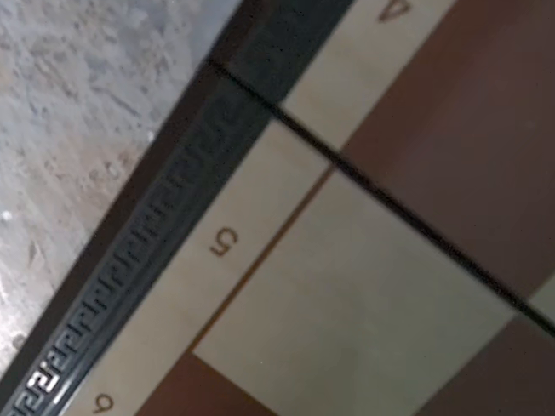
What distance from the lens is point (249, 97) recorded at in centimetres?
7.9

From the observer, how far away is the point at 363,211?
0.276ft

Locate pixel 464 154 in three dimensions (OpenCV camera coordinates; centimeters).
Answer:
(2.2, -0.5, 8.4)

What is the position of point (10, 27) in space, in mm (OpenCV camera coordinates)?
(-41, -27, 88)

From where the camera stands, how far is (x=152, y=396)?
0.280ft

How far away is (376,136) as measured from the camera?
8.2cm

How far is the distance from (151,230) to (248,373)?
25 millimetres

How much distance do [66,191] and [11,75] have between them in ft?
0.064

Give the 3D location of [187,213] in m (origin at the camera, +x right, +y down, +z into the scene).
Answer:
(-0.012, 0.001, 0.081)

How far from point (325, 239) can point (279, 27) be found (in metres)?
0.026

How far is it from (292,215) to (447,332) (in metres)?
0.027

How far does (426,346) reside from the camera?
8.9 cm

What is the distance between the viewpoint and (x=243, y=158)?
8.0 centimetres

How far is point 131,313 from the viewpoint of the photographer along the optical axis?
3.24 inches

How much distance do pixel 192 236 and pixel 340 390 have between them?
3.1cm

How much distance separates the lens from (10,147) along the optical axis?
0.091 metres

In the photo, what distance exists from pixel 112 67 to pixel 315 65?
32 mm

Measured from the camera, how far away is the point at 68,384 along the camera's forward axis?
83 millimetres
